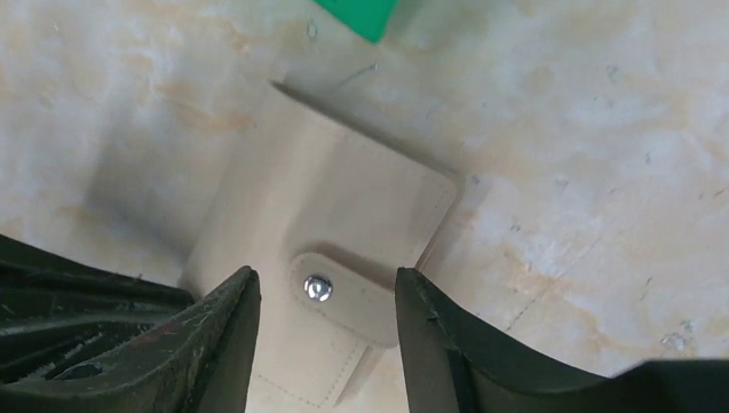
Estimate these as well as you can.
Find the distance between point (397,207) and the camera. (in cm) 16.5 cm.
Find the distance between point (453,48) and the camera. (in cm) 16.8 cm.
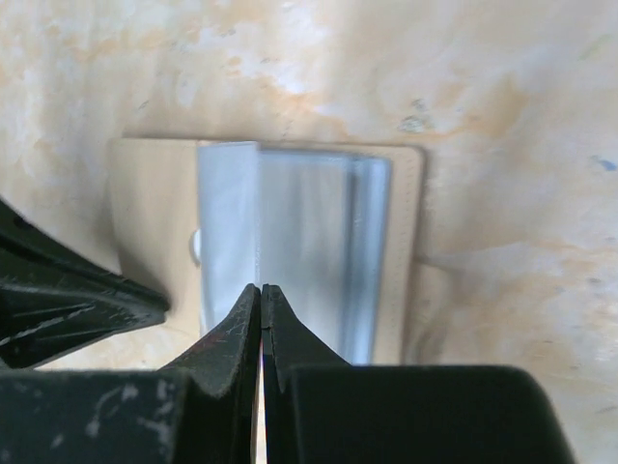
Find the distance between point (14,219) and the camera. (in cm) 18.1 cm.
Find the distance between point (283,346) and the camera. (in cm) 8.8 cm.
